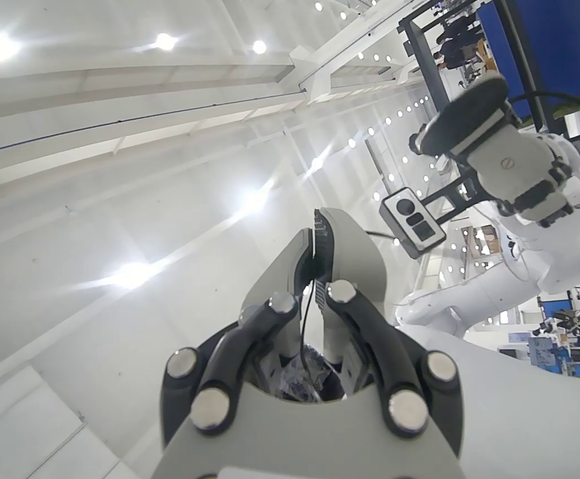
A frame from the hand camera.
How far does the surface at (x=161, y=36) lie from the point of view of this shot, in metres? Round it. 3.5 metres.
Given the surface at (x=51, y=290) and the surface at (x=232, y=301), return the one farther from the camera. The surface at (x=232, y=301).
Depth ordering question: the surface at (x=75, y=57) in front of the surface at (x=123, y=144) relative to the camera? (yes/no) Yes.
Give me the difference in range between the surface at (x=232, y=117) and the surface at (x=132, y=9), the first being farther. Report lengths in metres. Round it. 1.1 metres.
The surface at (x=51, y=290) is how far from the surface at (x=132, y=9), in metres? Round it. 3.8 metres.
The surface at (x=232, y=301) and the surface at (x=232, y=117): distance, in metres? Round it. 3.0 metres.
